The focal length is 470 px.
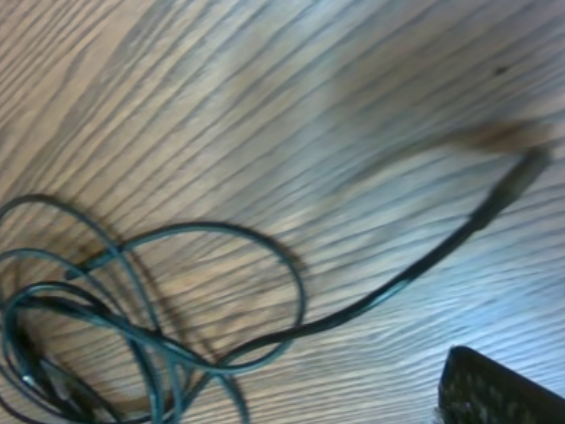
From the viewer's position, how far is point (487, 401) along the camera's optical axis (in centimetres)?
8.8

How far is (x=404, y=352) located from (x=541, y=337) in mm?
57

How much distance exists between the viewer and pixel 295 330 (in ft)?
0.821

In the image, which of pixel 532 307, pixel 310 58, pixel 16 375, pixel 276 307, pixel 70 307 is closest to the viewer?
pixel 310 58

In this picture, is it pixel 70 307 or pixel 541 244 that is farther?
pixel 70 307

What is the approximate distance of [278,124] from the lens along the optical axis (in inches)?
8.14

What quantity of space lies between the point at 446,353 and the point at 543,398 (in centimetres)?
16.5

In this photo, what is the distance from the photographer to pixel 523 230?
203 millimetres

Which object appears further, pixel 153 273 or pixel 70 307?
pixel 70 307

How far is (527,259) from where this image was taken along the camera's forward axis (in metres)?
0.208

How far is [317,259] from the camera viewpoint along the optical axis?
23.0cm

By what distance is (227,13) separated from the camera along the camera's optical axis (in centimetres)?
19.2

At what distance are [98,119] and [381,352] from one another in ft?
0.598

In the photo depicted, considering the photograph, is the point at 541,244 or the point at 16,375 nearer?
the point at 541,244

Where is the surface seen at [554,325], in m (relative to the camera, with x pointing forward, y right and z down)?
(0.218, 0.113, 0.048)

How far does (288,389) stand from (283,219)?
0.105m

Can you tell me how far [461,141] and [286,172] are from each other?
0.071m

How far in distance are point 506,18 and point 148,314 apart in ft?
0.726

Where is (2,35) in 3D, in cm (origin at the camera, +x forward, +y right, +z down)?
(21.8, -14.2, -9.0)

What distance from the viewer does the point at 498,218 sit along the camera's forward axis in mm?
204

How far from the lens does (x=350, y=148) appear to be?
204 mm

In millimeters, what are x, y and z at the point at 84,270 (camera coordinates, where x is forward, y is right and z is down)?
(267, -117, 35)

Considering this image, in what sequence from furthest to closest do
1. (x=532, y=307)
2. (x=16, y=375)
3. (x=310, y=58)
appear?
1. (x=16, y=375)
2. (x=532, y=307)
3. (x=310, y=58)
